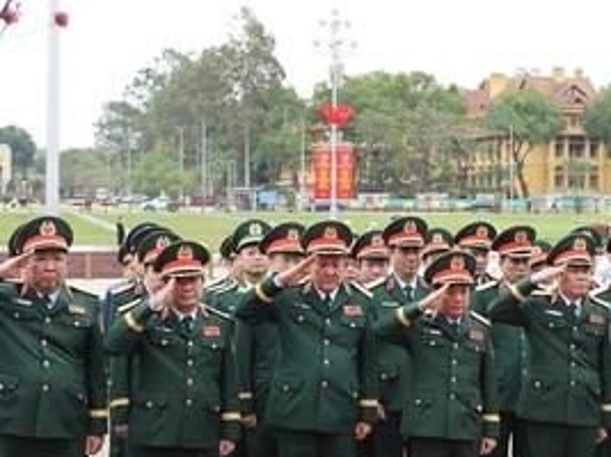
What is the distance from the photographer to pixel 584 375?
6.31 m

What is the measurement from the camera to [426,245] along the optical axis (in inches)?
299

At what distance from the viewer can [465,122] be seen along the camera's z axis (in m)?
76.7

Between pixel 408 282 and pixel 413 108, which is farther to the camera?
pixel 413 108

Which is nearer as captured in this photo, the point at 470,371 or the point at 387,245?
the point at 470,371

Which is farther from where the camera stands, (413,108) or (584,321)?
(413,108)

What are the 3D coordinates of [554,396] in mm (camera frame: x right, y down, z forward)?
(1172, 795, 6275)

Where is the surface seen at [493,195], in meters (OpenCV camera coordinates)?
(11.02, -1.96, 78.86)

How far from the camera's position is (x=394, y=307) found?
666cm

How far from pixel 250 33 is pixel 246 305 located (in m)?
75.5

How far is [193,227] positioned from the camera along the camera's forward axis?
53416 millimetres

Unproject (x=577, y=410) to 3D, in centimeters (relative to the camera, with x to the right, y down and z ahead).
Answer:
(128, 86, 628)

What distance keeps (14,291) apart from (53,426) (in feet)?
1.97

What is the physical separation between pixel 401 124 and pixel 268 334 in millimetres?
62932

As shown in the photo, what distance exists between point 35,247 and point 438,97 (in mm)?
71229

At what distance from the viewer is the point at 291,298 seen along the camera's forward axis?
6.31 m

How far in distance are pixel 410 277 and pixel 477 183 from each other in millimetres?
72164

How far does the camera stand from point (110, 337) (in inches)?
236

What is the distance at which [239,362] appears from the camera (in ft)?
21.4

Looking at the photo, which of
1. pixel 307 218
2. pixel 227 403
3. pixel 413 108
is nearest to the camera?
pixel 227 403

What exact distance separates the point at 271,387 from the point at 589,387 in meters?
1.50

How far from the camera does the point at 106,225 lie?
203 feet

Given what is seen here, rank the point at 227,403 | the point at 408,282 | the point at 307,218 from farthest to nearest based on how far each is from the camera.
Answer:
the point at 307,218, the point at 408,282, the point at 227,403
